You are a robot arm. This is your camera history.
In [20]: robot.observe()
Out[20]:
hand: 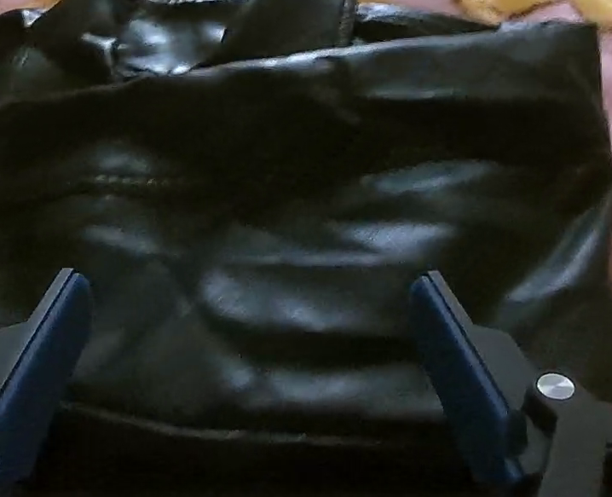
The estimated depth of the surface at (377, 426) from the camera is 15.3 cm.
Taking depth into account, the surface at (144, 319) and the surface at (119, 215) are 4.8 cm apart.
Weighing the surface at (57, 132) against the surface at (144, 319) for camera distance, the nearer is the surface at (144, 319).
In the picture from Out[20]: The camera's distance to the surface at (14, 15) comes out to 28.1 cm.
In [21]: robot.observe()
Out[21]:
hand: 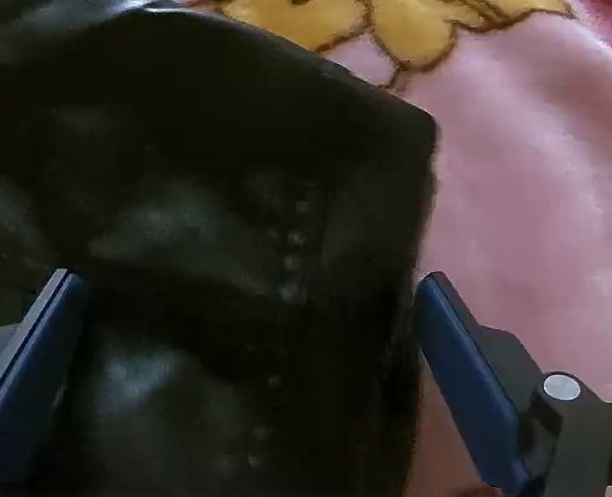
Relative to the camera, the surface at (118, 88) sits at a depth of 12.6 cm.
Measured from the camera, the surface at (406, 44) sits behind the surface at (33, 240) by 12.2 cm.
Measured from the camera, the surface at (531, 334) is 17.4 cm away.
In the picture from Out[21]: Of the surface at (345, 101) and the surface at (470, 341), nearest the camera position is the surface at (470, 341).
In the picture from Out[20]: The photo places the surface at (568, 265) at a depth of 16.5 cm.
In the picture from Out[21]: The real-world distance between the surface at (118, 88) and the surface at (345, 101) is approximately 6.0 cm.
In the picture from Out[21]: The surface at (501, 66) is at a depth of 22.6 cm.
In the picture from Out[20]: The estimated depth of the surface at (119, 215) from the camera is 19.9 cm.
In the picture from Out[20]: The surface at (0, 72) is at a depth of 26.6 cm.
